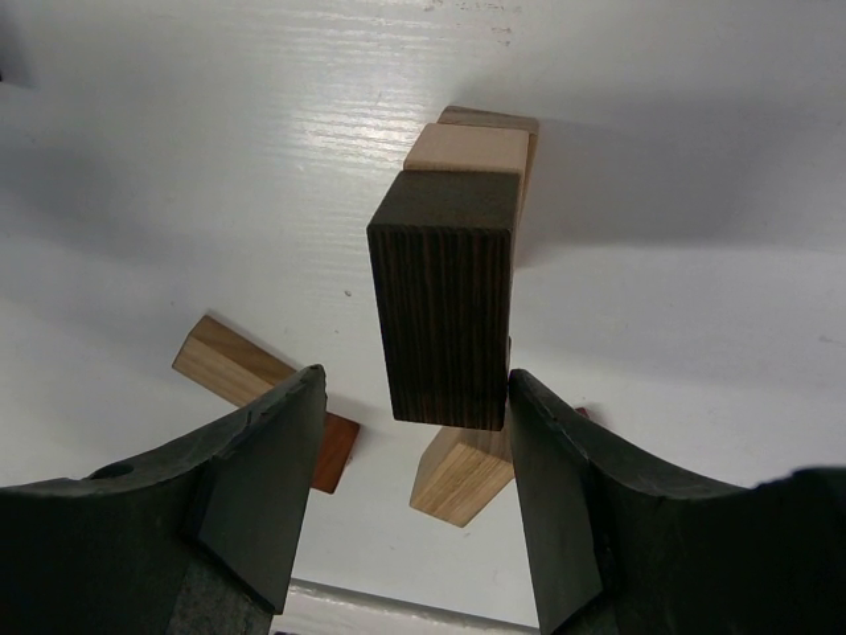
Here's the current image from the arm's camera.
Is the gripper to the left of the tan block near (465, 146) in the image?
Yes
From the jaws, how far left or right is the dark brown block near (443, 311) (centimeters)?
Right by 0.8cm
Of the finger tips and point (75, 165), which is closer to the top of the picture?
Point (75, 165)
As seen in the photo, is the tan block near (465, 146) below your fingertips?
No
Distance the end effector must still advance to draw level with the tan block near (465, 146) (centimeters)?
About 3.7cm
